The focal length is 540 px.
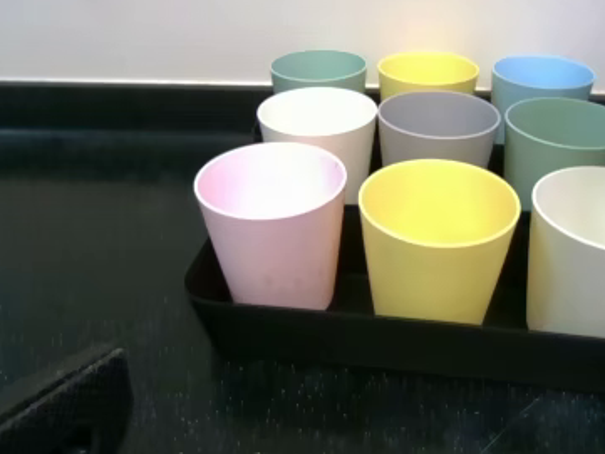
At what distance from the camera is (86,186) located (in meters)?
0.490

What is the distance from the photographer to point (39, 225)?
44.0cm

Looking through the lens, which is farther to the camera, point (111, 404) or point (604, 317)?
point (604, 317)

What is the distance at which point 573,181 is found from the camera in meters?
0.291

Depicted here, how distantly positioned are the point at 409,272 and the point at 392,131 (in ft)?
0.414

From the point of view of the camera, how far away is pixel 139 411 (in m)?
0.283

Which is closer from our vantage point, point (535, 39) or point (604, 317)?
point (604, 317)

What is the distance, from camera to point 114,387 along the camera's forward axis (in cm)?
9.7

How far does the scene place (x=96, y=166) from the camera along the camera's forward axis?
521 millimetres

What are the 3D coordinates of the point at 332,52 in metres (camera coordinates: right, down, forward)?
(0.030, -0.166, 0.514)

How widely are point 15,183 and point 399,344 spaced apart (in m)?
0.386

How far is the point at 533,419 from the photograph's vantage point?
25.6 cm

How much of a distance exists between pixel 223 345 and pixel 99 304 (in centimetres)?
10.0

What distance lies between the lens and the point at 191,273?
307 millimetres

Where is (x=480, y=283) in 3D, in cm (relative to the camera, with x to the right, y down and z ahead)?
(9.3, 3.0, 27.4)

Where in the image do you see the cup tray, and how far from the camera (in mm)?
(456, 357), 279 mm

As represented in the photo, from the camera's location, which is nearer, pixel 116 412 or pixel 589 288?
pixel 116 412

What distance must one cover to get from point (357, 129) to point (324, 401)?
0.574 ft
